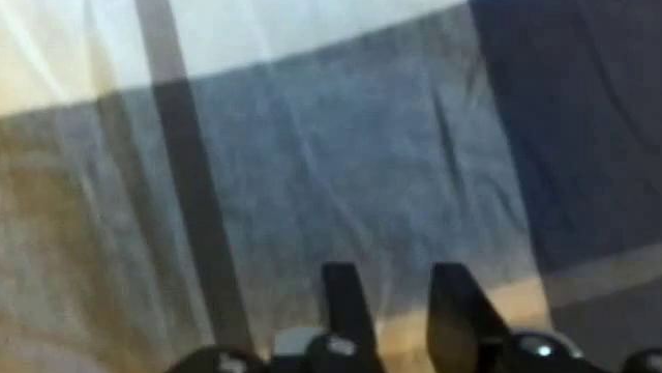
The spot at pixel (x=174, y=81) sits 19.8 cm from the camera.
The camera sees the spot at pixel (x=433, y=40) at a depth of 20.5 cm.
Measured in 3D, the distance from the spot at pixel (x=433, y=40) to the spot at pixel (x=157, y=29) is 7.3 cm.
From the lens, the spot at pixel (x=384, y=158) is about 20.0 cm away.
